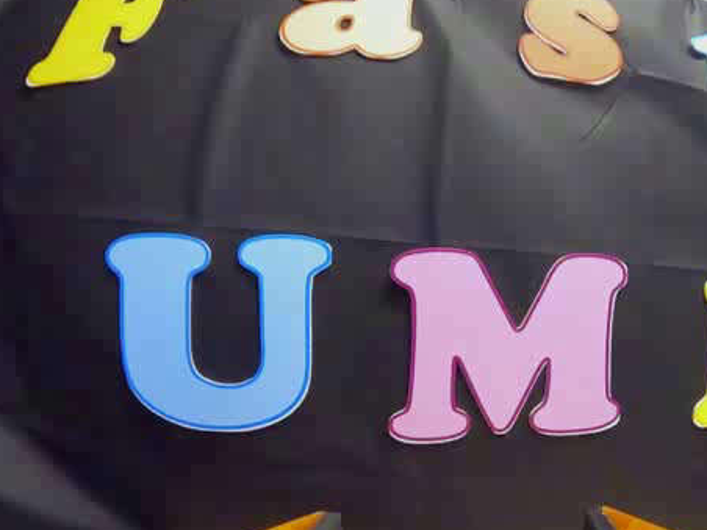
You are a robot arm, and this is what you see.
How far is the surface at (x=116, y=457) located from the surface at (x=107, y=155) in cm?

55.3 centimetres

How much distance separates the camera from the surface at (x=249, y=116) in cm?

76.2 centimetres

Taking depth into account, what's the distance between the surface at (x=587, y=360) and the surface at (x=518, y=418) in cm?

13.8 centimetres

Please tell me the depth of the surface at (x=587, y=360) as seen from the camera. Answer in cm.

64.5 centimetres

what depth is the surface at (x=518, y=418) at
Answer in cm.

65.1 centimetres

